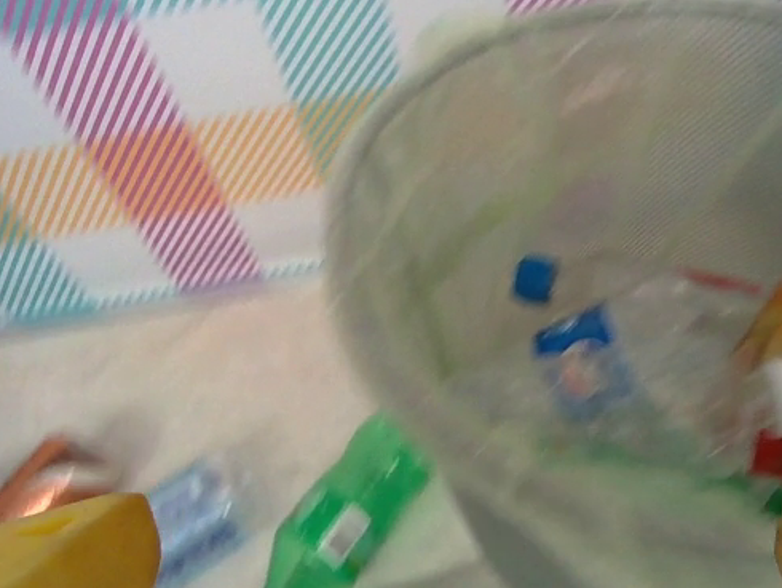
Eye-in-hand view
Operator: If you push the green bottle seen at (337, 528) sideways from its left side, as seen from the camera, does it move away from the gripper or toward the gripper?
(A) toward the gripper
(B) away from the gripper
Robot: A
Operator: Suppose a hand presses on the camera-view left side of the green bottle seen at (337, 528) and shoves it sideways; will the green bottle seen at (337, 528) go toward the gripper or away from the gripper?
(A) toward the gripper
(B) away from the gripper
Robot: A
